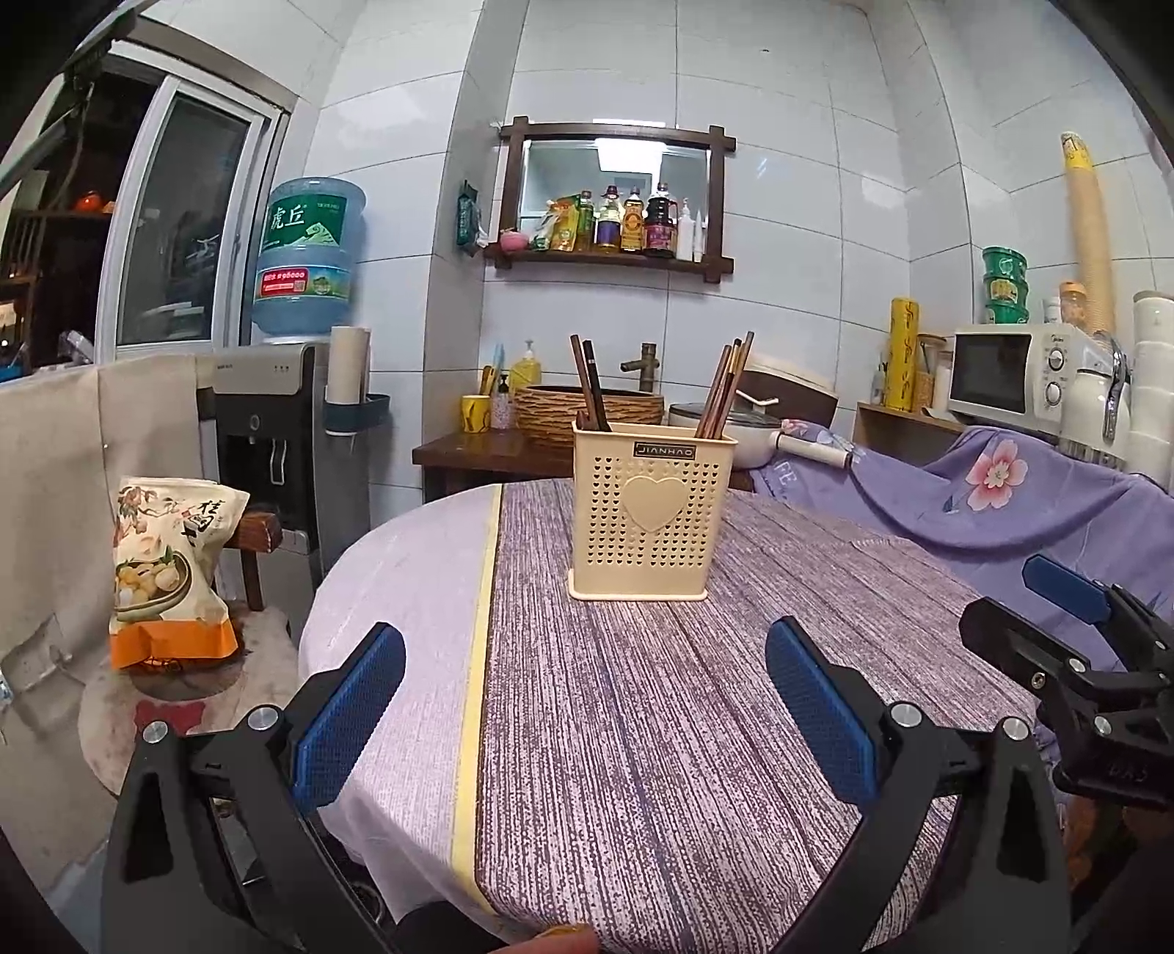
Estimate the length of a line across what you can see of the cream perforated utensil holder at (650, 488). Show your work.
True size: about 13.2 cm
Opposite edges: (574, 510), (721, 516)
Apparent size = sqrt((721 - 574)^2 + (516 - 510)^2) = 147 px
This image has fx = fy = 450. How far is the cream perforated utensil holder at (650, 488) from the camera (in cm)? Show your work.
Depth = focal length * true size / apparent size = 450 * 13.2 / 147 = 40.4 cm
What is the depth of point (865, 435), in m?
1.320
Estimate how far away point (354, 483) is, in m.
1.044
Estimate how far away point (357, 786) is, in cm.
18.2
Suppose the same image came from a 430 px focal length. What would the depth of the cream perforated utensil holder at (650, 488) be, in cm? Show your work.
Depth = focal length * true size / apparent size = 430 * 13.2 / 147 = 38.6 cm
